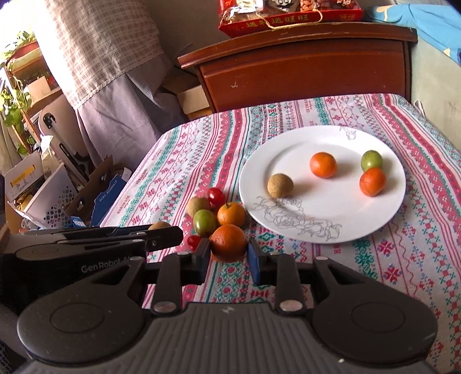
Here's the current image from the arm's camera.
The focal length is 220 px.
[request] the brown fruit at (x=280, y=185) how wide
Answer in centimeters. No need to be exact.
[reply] About 3 cm.
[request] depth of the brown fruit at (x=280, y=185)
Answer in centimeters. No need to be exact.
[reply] About 22 cm.
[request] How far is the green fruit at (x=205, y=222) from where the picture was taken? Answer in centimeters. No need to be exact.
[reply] About 22 cm.
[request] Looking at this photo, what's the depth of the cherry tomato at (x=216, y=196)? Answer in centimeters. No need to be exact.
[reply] About 26 cm.
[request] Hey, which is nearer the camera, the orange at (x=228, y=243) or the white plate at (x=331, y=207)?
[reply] The orange.
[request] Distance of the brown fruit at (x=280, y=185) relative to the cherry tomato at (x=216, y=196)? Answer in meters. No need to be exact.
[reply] About 0.08 m.
